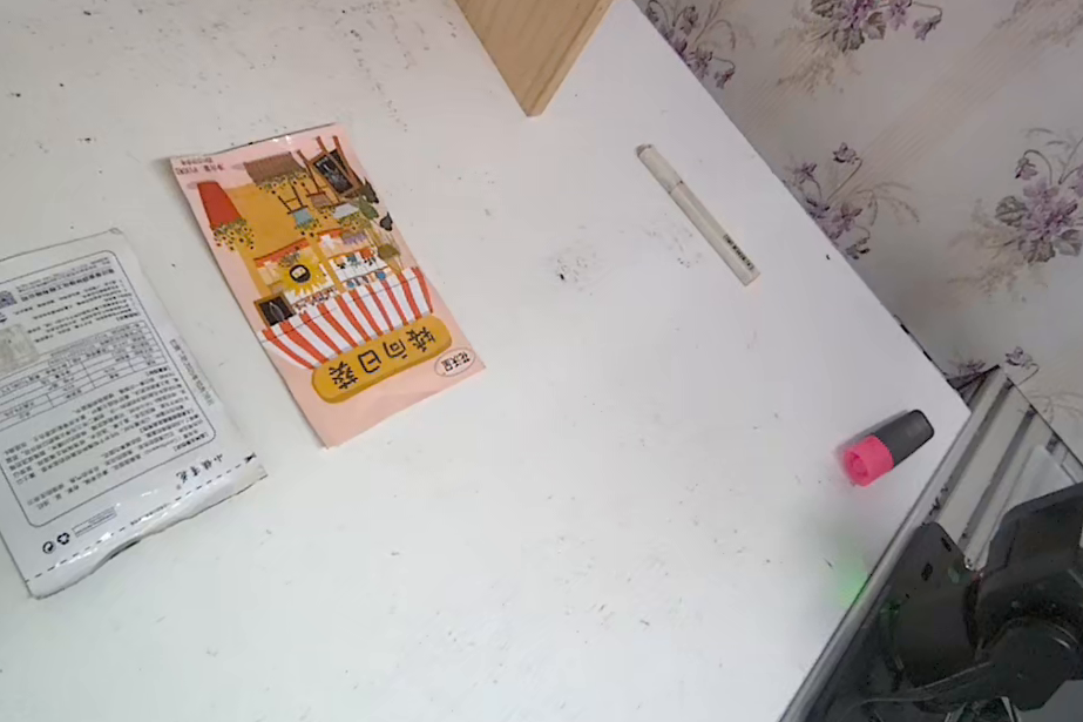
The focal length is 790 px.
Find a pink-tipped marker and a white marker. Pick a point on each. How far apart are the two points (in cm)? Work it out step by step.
Pink-tipped marker: at (877, 452), depth: about 57.2 cm
White marker: at (657, 163), depth: about 62.6 cm
Gap across the image: about 25.6 cm
Depth gap = 62.6 - 57.2 = 5.4 cm
Distance = sqrt(gap across the image^2 + depth gap^2) = sqrt(25.6^2 + 5.4^2) = 26.2 cm
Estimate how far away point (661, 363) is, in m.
0.535
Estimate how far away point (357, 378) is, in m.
0.429
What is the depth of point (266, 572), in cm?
36.6
